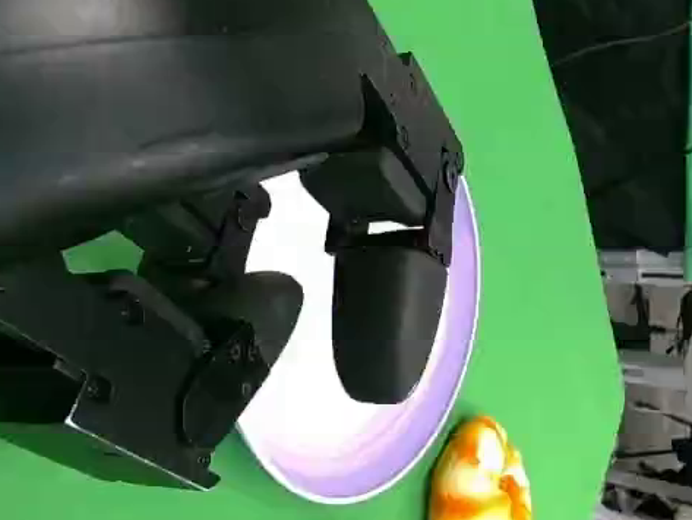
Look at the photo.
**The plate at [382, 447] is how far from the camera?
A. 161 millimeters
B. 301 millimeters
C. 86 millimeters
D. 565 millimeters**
B

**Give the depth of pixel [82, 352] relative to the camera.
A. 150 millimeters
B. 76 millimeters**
B

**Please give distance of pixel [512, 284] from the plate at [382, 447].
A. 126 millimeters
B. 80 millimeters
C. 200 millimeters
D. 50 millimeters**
C

